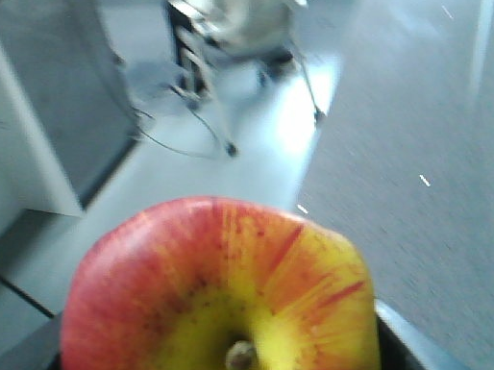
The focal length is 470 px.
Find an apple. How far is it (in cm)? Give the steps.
Position in the image: (219, 334)
Edge pixels: (62, 326), (376, 326)
Apparent size = 376 - 62 = 314 px
Physical size ≈ 5.9 cm
Depth = focal length * physical size / apparent size = 470 * 5.9 / 314 = 8.8 cm
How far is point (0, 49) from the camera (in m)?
1.615
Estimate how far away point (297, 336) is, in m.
0.088
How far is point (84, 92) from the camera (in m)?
2.045
